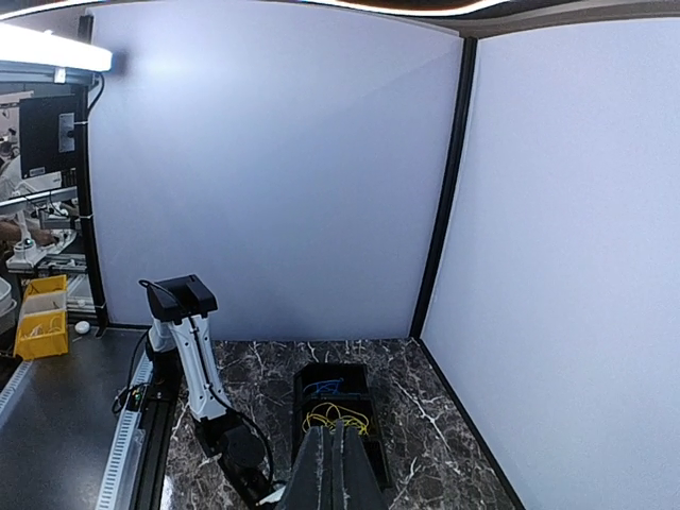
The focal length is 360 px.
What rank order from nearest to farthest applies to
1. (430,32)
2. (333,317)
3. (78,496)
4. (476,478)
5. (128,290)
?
(78,496) → (476,478) → (430,32) → (128,290) → (333,317)

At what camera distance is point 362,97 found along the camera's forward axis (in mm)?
877

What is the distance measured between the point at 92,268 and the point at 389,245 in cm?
87.6

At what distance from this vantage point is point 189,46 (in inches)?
29.21

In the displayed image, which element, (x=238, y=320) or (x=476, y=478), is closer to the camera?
(x=476, y=478)

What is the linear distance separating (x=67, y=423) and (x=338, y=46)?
3.663 feet

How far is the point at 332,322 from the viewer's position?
3.711 feet

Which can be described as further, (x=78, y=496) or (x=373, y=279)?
(x=373, y=279)

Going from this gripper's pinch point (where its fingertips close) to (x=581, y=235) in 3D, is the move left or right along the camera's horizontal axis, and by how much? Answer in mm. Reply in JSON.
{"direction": "right", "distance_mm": 451}

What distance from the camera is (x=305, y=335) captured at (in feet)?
3.704

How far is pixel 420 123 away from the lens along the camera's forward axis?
93.1cm

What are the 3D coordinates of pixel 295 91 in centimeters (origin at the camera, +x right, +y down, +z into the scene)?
(-8.5, -40.8, 84.3)

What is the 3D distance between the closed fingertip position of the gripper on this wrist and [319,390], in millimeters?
777

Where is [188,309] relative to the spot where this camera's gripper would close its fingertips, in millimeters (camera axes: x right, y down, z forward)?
(-226, 34, 454)

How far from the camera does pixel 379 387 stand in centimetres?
92.1

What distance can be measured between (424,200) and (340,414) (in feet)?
2.079

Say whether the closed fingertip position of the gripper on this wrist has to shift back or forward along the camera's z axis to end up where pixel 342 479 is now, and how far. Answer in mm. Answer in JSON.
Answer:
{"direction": "back", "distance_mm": 22}

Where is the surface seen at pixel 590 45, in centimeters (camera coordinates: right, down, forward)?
(48.0, -38.9, 47.4)

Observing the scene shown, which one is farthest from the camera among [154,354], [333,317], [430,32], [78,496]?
[333,317]

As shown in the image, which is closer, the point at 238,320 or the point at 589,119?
the point at 589,119

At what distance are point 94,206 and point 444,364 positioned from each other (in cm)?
109.7

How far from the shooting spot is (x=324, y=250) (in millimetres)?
1030

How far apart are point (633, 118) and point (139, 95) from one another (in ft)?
3.408

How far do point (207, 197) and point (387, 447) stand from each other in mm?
754

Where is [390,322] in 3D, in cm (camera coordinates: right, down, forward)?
(19.9, 21.9, 117.6)

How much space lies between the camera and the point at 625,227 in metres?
0.450

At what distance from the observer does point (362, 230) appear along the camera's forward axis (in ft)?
3.372
